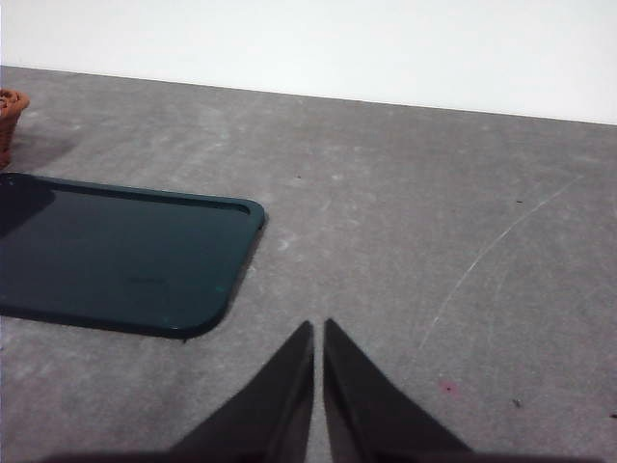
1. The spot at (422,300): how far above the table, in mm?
0 millimeters
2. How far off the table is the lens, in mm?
209 millimeters
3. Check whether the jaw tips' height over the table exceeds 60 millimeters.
yes
